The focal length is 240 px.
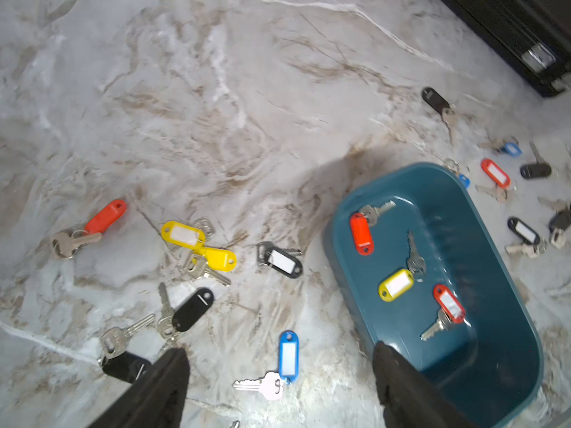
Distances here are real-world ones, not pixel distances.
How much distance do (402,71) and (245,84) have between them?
0.232m

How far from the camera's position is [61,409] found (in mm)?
217

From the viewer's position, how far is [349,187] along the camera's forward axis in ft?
1.022

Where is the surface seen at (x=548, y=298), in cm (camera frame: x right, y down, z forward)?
(35.9, 10.8, 33.1)

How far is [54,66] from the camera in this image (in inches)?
11.04

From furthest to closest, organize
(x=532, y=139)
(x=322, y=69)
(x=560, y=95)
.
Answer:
(x=560, y=95) → (x=532, y=139) → (x=322, y=69)

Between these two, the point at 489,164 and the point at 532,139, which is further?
the point at 532,139

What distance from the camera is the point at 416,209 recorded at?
31.5cm

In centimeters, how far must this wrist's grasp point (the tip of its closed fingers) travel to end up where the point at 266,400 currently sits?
20.2

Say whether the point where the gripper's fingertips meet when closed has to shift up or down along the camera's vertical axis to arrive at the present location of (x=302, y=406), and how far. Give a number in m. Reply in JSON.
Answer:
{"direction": "down", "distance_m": 0.139}

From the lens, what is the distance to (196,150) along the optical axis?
28.9 centimetres

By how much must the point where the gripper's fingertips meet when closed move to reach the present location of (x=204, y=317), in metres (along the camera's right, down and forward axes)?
(-0.085, 0.050, 0.160)

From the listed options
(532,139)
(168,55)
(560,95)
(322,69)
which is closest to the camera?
(168,55)

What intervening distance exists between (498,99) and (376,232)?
0.977ft

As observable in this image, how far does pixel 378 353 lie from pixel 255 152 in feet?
0.830

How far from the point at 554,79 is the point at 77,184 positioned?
0.659 metres

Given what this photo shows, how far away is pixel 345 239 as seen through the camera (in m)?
0.294

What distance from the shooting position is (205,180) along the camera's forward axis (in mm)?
283

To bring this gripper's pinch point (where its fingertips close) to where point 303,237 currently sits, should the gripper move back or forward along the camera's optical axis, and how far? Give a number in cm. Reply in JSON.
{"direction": "forward", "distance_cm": 19.5}

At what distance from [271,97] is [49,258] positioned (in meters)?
0.299

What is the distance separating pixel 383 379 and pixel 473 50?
50.5cm

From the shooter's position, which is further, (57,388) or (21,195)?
(21,195)

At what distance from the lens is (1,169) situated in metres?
0.250

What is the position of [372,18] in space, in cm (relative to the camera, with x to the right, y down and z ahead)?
(12.9, -27.4, 37.4)

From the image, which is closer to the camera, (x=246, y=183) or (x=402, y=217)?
(x=246, y=183)

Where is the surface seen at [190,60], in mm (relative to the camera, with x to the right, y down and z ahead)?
(-121, -182, 311)

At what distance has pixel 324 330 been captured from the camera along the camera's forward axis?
0.271 meters
